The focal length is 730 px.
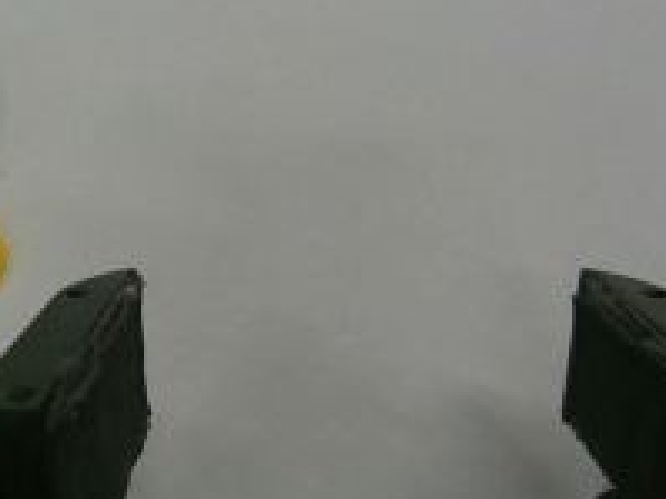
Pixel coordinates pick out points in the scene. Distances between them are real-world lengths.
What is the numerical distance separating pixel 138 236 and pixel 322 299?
3.8cm

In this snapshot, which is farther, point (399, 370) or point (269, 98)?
point (269, 98)

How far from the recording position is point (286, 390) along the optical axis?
123 millimetres

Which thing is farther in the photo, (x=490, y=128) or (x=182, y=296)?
(x=490, y=128)

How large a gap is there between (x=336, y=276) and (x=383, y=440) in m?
0.03

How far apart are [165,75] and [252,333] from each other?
6.6 centimetres

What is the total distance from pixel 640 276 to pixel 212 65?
0.325 ft

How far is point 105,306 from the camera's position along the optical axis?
3.06 inches

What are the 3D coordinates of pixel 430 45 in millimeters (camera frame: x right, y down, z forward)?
(22, -46, 169)

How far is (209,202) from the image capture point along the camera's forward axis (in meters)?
0.14

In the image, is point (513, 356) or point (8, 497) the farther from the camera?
point (513, 356)

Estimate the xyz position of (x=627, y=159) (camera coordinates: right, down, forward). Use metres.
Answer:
(0.060, -0.018, 0.153)

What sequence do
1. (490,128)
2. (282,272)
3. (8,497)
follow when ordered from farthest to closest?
(490,128) → (282,272) → (8,497)

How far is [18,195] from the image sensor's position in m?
0.14

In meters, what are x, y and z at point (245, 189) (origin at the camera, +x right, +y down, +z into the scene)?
(-0.018, -0.012, 0.145)

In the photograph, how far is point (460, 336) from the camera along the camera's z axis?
13.0cm

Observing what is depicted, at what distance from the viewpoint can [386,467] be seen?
0.12 m

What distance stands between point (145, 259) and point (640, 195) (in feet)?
0.32

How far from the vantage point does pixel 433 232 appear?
0.465 ft

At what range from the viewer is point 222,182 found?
0.15m

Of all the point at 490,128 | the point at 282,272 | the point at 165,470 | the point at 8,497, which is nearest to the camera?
the point at 8,497

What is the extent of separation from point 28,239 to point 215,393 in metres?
0.05

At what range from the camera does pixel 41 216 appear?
14.0 centimetres
